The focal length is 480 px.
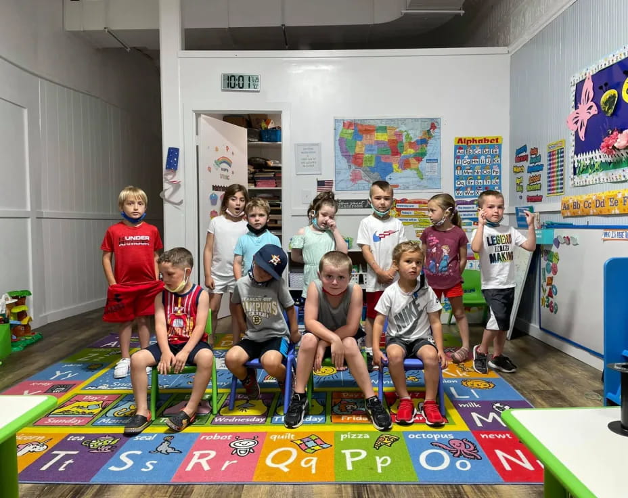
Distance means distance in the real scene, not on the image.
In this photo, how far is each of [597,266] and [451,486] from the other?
200 centimetres

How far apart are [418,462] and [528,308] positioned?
258 cm

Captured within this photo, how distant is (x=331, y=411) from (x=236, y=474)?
689mm

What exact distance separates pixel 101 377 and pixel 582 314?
3.14 meters

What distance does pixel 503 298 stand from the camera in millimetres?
3002

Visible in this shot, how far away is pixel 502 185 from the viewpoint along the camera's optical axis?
4.38 meters

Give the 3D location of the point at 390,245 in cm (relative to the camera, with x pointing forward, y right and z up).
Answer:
(307, 50, 2)

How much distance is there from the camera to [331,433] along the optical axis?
2105 mm

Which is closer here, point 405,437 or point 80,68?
point 405,437

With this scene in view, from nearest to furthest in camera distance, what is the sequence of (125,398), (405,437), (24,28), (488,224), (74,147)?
1. (405,437)
2. (125,398)
3. (488,224)
4. (24,28)
5. (74,147)

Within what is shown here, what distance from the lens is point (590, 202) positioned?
306cm

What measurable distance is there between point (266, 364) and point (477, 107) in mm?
3309

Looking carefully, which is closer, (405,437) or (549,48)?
(405,437)

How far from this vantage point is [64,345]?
3787 millimetres

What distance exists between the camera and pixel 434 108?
440cm

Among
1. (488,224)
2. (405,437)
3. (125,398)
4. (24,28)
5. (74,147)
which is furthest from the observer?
(74,147)

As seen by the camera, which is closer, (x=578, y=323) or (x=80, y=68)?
(x=578, y=323)

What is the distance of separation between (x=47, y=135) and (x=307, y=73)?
2.65m

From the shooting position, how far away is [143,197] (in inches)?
117

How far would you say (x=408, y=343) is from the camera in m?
2.35

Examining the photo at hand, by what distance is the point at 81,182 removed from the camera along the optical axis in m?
5.31

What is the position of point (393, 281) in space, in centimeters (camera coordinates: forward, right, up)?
(307, 51, -21)

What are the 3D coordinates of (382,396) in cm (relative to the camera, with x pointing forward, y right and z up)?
(232, 33, -72)
